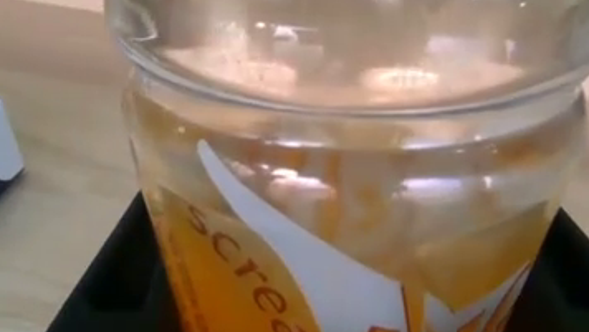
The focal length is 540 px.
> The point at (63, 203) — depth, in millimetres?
396 millimetres.
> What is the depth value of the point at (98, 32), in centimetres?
57.9 centimetres.
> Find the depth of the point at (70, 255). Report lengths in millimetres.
363 millimetres.
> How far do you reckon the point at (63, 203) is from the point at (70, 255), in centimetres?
5.0 centimetres.
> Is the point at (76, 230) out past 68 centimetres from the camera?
No.
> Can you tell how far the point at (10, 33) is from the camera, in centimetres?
55.9 centimetres.
